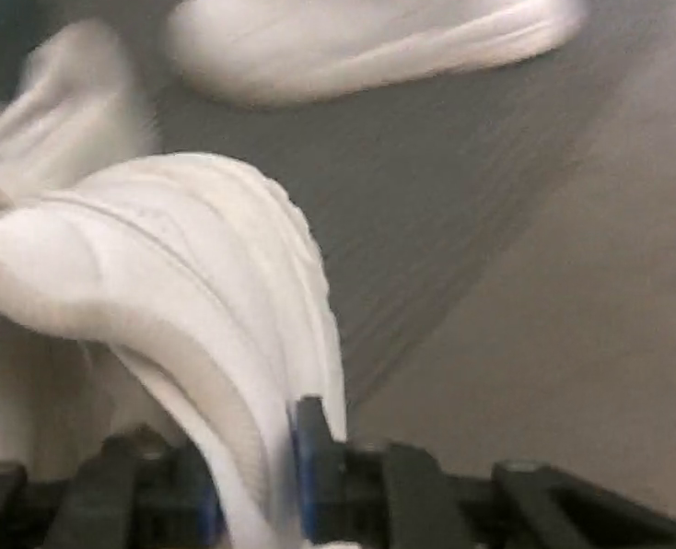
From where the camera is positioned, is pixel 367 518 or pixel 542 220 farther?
pixel 542 220

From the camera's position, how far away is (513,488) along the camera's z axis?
9.0cm

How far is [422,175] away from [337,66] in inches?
3.91

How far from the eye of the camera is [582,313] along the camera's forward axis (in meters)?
0.350

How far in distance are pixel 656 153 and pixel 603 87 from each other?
0.065m

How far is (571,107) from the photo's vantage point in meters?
0.424

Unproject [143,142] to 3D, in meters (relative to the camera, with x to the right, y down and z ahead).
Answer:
(-0.145, -0.099, 0.492)

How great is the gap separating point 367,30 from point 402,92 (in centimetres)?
5.3

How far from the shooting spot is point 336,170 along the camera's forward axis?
0.437 metres

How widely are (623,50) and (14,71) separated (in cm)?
54.2

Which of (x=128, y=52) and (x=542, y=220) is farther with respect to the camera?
(x=128, y=52)

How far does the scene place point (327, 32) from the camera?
0.436 m

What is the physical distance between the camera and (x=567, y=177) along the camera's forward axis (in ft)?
1.299

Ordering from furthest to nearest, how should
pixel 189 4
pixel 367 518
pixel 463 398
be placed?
pixel 189 4 > pixel 463 398 > pixel 367 518

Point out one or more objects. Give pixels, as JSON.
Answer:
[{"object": "white sneaker", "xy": [124, 292]}]

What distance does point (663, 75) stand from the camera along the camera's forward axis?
0.420 m

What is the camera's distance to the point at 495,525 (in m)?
0.091

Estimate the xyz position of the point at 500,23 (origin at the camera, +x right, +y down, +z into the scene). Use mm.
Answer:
(110, -164, 424)
